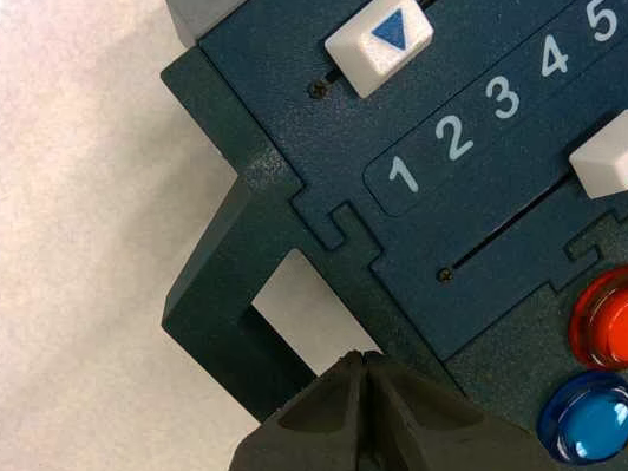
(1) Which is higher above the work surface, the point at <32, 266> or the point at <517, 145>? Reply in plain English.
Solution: It's the point at <517, 145>.
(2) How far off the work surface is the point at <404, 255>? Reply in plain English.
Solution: Its height is 8.8 cm.
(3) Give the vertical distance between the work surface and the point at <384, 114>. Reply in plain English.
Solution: It's 8.9 cm up.
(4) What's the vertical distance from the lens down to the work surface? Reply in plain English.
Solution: It's 20.7 cm up.
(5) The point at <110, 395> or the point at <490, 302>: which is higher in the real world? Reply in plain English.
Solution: The point at <490, 302> is higher.
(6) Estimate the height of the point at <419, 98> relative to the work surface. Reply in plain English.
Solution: It's 8.9 cm up.
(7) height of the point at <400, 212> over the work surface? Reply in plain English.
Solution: Its height is 8.9 cm.
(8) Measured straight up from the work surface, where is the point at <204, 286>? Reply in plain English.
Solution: It's 8.8 cm up.
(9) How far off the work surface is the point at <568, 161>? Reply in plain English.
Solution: Its height is 8.8 cm.
